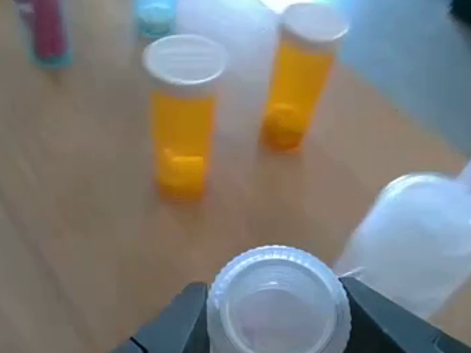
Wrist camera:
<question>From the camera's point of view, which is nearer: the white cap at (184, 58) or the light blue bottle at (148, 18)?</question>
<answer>Weighing the white cap at (184, 58) against the light blue bottle at (148, 18) for camera distance, the nearer is the white cap.</answer>
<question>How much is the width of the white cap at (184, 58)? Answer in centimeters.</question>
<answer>The white cap at (184, 58) measures 2.6 cm across.</answer>
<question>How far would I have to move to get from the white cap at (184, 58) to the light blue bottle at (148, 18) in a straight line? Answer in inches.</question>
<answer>The distance from the white cap at (184, 58) to the light blue bottle at (148, 18) is 4.7 in.</answer>
